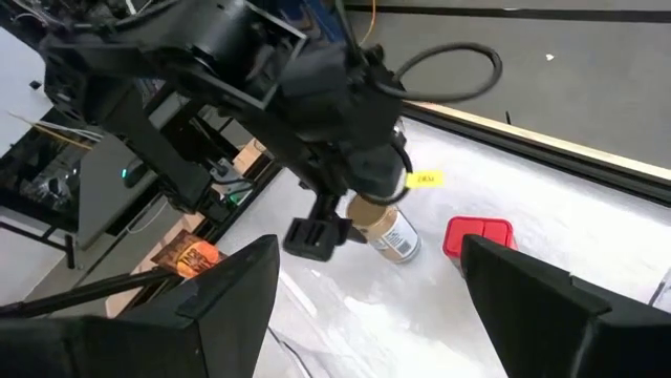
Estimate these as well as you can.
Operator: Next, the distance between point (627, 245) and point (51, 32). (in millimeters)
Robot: ~615 mm
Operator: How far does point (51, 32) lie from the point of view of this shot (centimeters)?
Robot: ~32.4 cm
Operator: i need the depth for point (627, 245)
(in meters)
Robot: ~0.352 m
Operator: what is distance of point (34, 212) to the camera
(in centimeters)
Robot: ~285.1 cm
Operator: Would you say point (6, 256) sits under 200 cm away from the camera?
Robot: no
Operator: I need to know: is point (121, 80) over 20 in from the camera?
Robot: no
